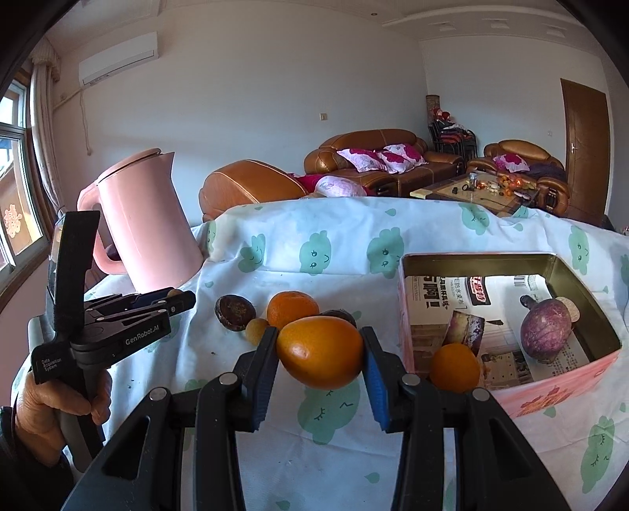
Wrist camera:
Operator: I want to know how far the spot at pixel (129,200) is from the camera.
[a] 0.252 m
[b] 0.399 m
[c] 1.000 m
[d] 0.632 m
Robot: [a] 0.252 m
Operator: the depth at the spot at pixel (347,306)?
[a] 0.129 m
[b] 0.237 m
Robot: [b] 0.237 m
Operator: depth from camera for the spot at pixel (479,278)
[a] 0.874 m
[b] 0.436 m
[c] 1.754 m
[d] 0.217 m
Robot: [d] 0.217 m
